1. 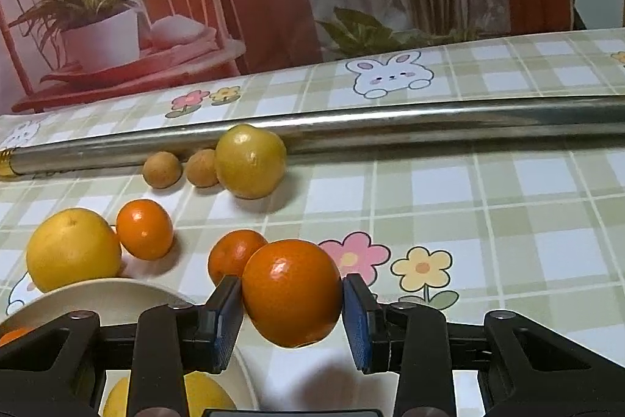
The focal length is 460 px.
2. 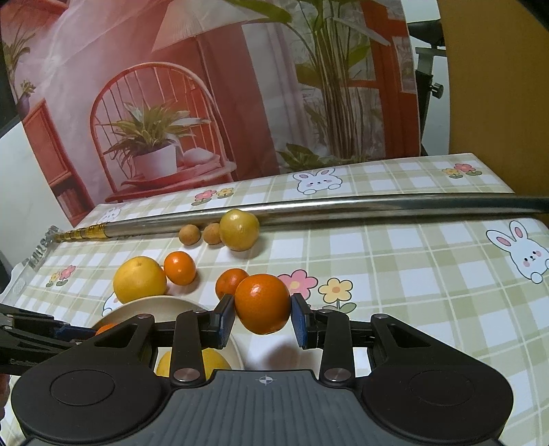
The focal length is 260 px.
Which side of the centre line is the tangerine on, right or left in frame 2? left
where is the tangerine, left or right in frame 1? left
